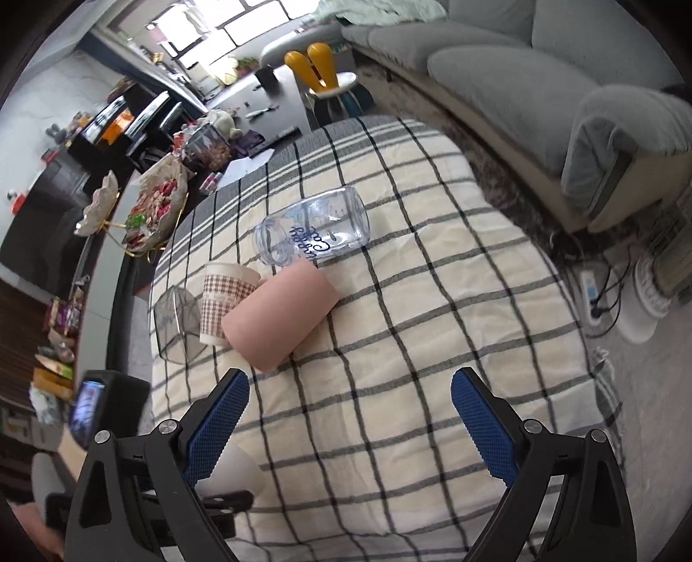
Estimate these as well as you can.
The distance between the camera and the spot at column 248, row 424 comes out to 10.3 in.
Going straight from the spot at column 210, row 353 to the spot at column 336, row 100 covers 51.7 in.
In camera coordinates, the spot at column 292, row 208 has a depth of 10.3 in.
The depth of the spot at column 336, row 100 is 42.2 in.
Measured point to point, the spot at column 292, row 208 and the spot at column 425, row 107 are 51.0 in apart.
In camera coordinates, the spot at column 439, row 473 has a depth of 7.4 in.
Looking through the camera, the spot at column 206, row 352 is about 12.6 in away.
